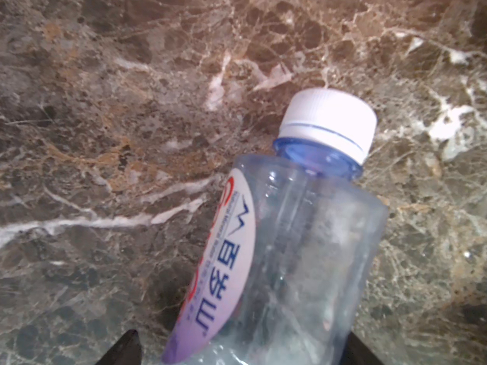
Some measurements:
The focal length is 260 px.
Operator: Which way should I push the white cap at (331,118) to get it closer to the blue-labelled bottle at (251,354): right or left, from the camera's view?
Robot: left
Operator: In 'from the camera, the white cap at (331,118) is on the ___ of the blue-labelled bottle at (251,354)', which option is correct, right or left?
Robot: right
